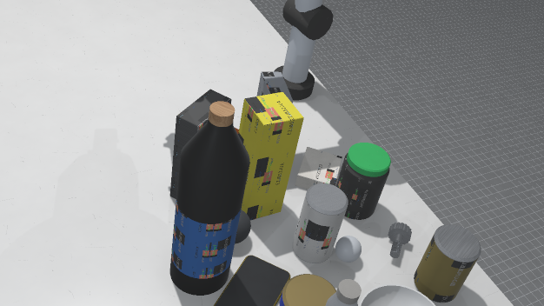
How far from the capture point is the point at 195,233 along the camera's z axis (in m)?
0.812

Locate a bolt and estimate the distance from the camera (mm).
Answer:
[399, 237], 1009 mm

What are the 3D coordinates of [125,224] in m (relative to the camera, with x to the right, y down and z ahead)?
(-0.230, 0.113, 0.976)

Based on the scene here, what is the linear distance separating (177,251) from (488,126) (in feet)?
7.231

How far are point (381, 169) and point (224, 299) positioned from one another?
32.5 cm

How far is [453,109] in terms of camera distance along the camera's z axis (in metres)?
2.793

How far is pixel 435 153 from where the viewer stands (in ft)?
8.257

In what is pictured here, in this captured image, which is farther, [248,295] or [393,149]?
[393,149]

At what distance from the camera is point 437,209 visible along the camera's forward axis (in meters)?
2.261

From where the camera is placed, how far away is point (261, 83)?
1.085 metres

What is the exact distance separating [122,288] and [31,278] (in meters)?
0.124

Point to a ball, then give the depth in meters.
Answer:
(348, 249), 0.959 meters

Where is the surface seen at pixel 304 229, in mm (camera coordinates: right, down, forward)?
(50, 117, 935)

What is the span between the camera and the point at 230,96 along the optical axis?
1.275 meters

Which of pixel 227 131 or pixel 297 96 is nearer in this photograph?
pixel 227 131

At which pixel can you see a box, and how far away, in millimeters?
[318,169], 1105 millimeters

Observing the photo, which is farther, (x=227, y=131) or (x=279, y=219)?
(x=279, y=219)

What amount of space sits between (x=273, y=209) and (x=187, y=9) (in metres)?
0.694

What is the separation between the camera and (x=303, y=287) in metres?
0.894

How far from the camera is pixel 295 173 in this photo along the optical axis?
3.701 feet
